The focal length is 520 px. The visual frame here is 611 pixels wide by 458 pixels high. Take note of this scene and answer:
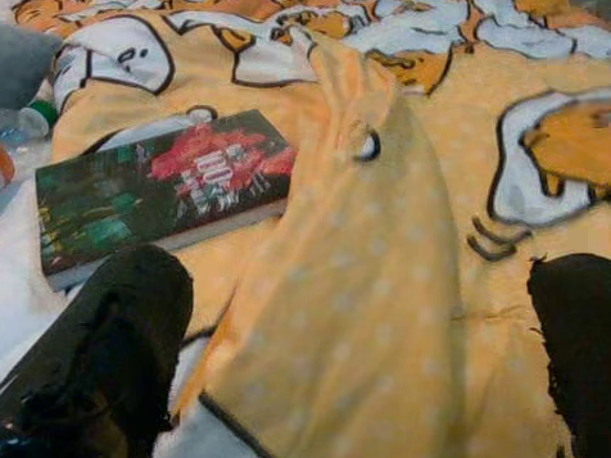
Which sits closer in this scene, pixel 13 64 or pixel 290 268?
pixel 290 268

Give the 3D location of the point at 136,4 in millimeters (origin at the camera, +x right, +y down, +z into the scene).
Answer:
(-279, -371, 872)

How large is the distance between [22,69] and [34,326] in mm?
290

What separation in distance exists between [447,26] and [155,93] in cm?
37.7

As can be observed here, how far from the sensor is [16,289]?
382mm

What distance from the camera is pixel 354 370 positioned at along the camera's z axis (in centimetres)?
28.5

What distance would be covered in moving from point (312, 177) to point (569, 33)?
1.537ft

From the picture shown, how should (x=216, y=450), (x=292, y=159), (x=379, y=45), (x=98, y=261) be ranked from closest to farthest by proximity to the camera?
(x=216, y=450), (x=98, y=261), (x=292, y=159), (x=379, y=45)

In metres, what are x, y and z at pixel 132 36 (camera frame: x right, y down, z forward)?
(-0.181, -0.201, 0.553)

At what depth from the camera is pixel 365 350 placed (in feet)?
0.947

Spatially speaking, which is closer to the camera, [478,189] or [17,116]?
[478,189]

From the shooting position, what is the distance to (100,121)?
0.485m

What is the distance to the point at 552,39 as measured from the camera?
2.022 feet

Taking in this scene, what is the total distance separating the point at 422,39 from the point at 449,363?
1.532 ft

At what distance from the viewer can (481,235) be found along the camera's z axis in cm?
35.8

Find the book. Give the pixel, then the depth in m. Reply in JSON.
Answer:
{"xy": [159, 184], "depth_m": 0.415}

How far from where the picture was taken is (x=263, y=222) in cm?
38.0

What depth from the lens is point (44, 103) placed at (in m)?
0.534
